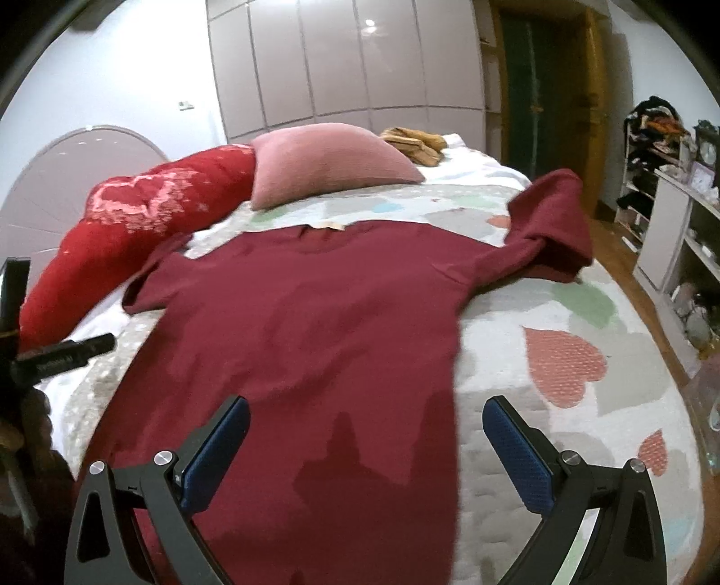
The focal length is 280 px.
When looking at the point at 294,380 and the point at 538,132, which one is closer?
the point at 294,380

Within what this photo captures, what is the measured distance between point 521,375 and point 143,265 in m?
0.681

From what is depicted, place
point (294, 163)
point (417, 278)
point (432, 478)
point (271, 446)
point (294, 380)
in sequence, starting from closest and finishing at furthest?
1. point (432, 478)
2. point (271, 446)
3. point (294, 380)
4. point (417, 278)
5. point (294, 163)

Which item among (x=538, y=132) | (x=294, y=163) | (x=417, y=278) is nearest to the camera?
(x=417, y=278)

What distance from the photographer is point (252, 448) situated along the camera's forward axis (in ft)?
0.570

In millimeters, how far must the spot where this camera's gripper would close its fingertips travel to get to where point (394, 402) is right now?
70

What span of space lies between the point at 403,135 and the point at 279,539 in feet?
3.492

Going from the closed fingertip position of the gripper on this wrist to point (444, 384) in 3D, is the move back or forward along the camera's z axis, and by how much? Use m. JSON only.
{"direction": "forward", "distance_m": 0.066}

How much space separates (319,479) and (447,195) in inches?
22.28

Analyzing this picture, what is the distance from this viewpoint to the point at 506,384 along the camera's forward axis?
19.4cm

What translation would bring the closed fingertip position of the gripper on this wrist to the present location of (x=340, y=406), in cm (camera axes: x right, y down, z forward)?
(-1.6, 2.7, 6.6)

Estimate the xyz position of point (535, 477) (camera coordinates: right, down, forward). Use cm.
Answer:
(5.2, 4.8, 6.1)

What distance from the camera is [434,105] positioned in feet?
5.003

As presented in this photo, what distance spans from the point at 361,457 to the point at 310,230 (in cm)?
39.2

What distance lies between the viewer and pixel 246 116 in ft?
5.636

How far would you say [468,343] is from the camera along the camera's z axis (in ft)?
0.764

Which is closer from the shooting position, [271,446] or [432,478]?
[432,478]

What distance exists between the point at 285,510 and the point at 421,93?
224.2 centimetres

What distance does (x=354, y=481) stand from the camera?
0.499ft

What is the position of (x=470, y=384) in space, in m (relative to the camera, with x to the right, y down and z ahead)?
(0.085, 0.052, 0.201)

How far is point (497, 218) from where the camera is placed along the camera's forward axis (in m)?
0.411

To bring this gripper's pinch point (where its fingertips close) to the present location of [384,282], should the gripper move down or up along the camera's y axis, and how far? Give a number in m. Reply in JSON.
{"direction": "up", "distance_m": 0.075}

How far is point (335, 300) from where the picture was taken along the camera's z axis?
28.5 centimetres

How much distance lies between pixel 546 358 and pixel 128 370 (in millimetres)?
434

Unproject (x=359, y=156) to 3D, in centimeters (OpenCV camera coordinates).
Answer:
(-0.5, -37.4, 56.4)

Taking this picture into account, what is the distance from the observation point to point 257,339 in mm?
257

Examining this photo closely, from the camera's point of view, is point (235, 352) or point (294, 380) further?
point (235, 352)
